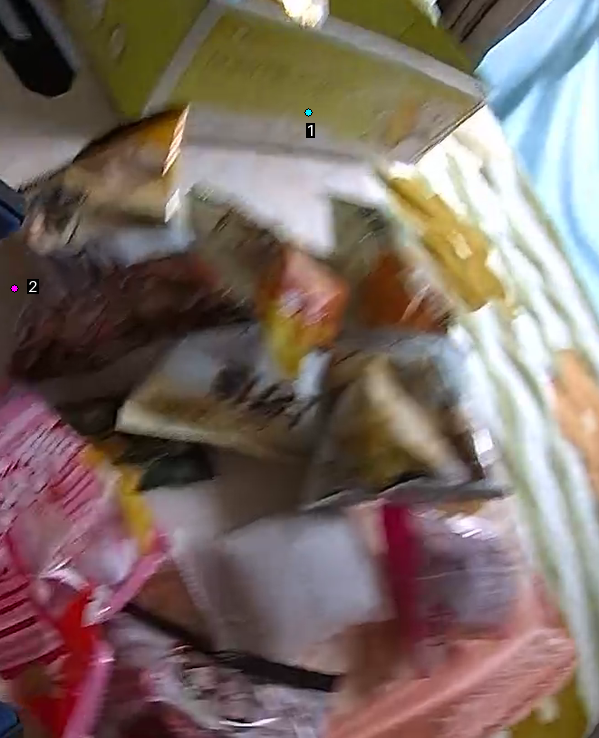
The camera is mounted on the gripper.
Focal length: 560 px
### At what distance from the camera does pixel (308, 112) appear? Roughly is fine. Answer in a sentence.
Measured from the camera, pixel (308, 112) is 371 millimetres away.

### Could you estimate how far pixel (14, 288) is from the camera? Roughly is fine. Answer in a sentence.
The z-distance from the camera to pixel (14, 288) is 242 millimetres.

